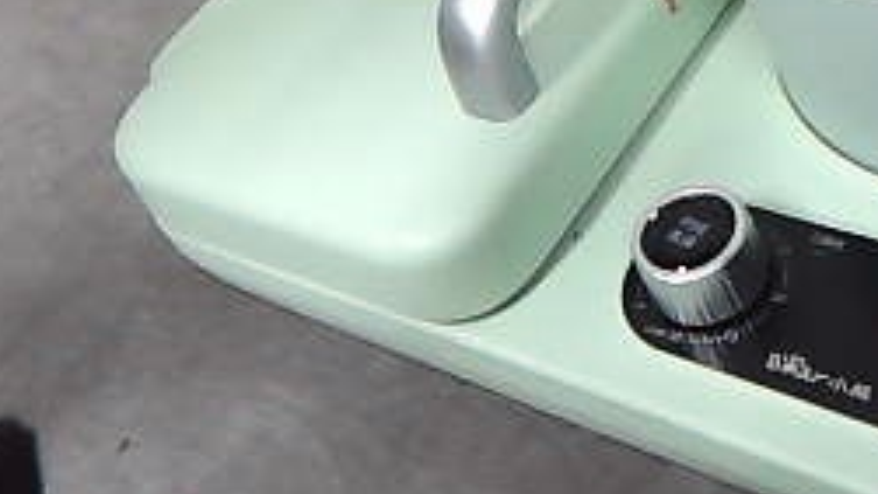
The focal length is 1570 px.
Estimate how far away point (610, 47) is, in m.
0.465
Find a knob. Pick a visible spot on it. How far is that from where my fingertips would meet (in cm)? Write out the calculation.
Where the fingertips would meet: pixel (632, 466), depth ≈ 12.3 cm
Knob: pixel (704, 264), depth ≈ 41.1 cm
Ahead = object depth − fingertip depth = 41.1 − 12.3 = 28.8 cm
Right of the fingertips ≈ 2.1 cm
Down from the fingertips ≈ 1.7 cm
Straight-line distance = √(ahead² + right² + down²) = √(28.8² + 2.1² + 1.7²) = 28.9 cm
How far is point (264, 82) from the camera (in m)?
0.507
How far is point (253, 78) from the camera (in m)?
0.509
